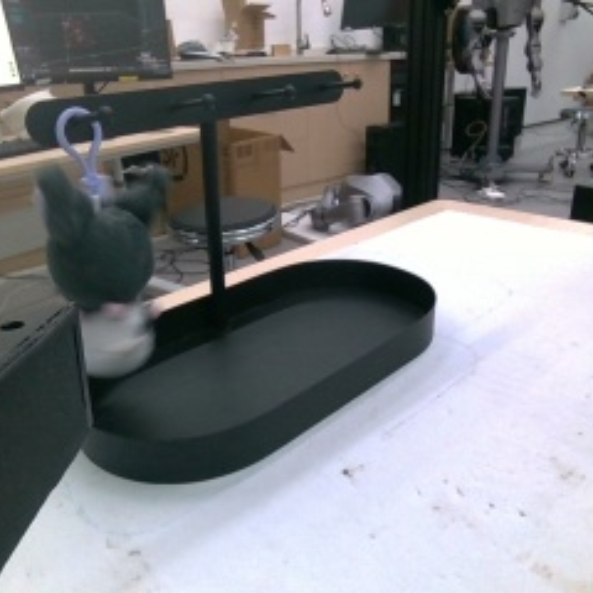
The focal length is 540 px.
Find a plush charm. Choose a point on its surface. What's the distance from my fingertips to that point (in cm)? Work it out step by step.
Where the fingertips would meet: at (335, 331), depth ≈ 11.4 cm
Plush charm: at (97, 248), depth ≈ 30.6 cm
Ahead = object depth - fingertip depth = 30.6 - 11.4 = 19.2 cm
Right of the fingertips ≈ -11.9 cm
Down from the fingertips ≈ -3.5 cm
Straight-line distance = sqrt(ahead^2 + right^2 + down^2) = sqrt(19.2^2 + (-11.9)^2 + (-3.5)^2) = 22.9 cm
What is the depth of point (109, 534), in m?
0.259
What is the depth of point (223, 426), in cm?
33.2
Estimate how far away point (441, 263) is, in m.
0.567
